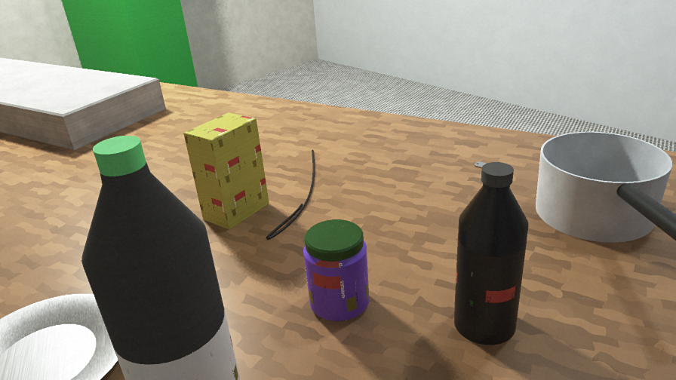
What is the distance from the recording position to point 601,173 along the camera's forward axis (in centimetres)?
85.2

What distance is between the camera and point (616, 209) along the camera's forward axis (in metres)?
0.71

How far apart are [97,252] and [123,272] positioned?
2.3cm

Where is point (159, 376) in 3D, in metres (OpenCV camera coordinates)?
(-0.132, 0.138, 0.393)

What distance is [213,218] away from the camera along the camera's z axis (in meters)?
0.84

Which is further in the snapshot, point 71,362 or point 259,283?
point 259,283

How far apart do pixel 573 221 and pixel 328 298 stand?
37.3cm

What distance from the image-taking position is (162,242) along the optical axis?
0.36m

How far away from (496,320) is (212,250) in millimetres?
420

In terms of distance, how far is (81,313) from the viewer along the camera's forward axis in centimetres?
66.5

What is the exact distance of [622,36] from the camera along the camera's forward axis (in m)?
2.48

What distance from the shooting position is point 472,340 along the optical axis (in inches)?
23.23

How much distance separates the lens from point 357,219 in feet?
2.73

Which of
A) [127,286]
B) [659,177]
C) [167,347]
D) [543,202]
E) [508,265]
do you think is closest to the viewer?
[127,286]

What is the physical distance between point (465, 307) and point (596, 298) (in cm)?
18.3

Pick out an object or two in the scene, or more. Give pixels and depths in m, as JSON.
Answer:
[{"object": "box", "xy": [228, 169], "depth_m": 0.796}, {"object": "bottle", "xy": [154, 274], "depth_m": 0.352}, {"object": "jar", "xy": [336, 269], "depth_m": 0.590}, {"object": "pot", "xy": [600, 199], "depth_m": 0.705}]

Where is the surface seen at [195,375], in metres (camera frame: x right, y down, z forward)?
(-0.109, 0.141, 0.403)

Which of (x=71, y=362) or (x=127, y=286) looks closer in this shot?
(x=127, y=286)
